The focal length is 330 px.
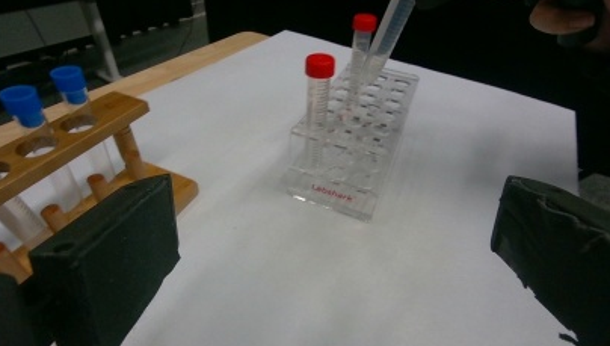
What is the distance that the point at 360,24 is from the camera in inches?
12.31

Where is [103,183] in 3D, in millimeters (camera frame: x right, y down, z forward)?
(-126, 7, 202)

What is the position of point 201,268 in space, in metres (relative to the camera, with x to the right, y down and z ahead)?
(-0.076, 0.070, 0.240)

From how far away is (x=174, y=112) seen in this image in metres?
0.40

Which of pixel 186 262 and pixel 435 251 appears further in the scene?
pixel 435 251

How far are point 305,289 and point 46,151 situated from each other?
0.622 feet

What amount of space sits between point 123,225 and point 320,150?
20.4 centimetres

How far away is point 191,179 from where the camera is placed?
0.946 feet

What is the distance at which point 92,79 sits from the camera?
1662mm

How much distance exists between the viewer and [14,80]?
5.206 feet

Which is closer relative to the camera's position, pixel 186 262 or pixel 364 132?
pixel 186 262

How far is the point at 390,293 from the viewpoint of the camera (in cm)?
23.5

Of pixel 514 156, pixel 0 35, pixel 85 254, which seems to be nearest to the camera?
pixel 85 254

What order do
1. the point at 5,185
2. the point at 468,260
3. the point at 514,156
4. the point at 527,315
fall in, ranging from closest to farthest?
the point at 5,185
the point at 527,315
the point at 468,260
the point at 514,156

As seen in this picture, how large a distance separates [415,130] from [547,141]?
0.532ft

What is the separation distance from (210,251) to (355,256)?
113 mm

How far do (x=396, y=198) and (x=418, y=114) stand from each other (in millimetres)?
171

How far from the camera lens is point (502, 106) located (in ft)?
1.51

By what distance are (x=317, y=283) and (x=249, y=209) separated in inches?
3.55

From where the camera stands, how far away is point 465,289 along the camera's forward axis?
242mm

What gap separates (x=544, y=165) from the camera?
36.4 centimetres

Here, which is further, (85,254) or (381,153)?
(381,153)

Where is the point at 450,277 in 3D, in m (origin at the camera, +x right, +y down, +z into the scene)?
(0.111, 0.080, 0.249)
